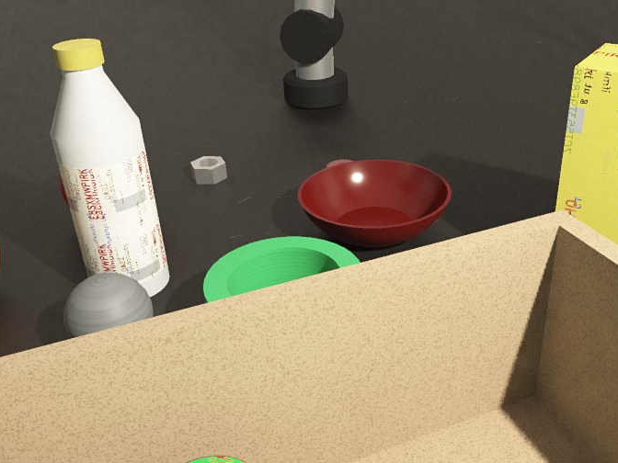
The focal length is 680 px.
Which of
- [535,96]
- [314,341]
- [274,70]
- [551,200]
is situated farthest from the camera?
[274,70]

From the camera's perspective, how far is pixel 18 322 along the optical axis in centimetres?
50.6

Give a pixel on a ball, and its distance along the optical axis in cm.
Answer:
(105, 304), 43.2 cm

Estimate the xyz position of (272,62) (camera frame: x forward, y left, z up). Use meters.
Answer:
(1.070, 0.057, 0.265)

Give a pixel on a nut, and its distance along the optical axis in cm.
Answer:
(209, 170), 68.6 cm

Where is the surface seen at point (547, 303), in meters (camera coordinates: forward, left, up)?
(0.368, -0.131, -0.040)

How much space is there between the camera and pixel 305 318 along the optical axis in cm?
31.2

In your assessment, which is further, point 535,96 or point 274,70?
point 274,70

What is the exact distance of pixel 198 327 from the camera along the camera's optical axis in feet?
0.961

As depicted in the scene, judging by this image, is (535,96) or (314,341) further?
(535,96)

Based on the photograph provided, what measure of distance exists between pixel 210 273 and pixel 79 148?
0.119m

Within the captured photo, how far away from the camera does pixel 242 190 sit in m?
0.677

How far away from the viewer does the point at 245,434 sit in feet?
1.086

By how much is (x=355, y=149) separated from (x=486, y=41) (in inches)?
19.26

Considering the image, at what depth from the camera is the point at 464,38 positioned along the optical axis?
114.1 centimetres

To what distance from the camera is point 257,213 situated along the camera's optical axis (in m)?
0.633

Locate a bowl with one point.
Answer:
[374,201]

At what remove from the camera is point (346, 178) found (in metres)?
0.627

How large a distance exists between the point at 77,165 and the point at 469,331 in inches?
11.04
